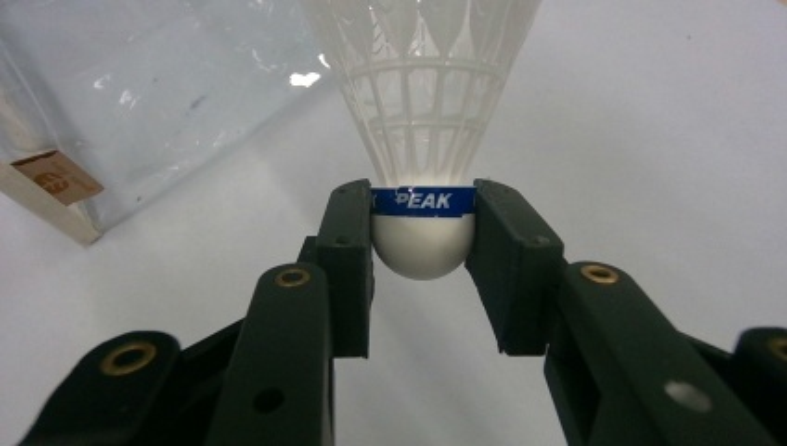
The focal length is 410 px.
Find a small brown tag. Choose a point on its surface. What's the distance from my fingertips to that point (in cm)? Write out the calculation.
Where the fingertips would meet: pixel (424, 246), depth ≈ 11.2 cm
Small brown tag: pixel (51, 170), depth ≈ 17.0 cm
Forward = object depth - fingertip depth = 17.0 - 11.2 = 5.8 cm
Right of the fingertips ≈ -15.4 cm
Down from the fingertips ≈ -2.9 cm
Straight-line distance = √(forward² + right² + down²) = √(5.8² + (-15.4)² + (-2.9)²) = 16.7 cm
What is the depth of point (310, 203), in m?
0.207
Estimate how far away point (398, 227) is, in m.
0.102
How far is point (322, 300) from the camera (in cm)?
6.7
